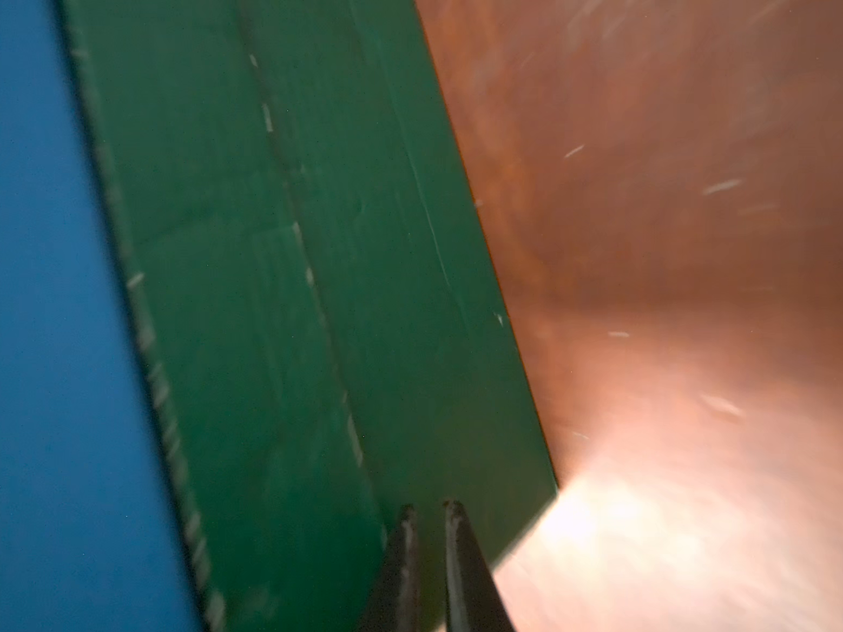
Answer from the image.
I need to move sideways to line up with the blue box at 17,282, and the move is 0.078 m to the left.
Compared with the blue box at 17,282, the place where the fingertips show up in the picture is lower.
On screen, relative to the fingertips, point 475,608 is lower.
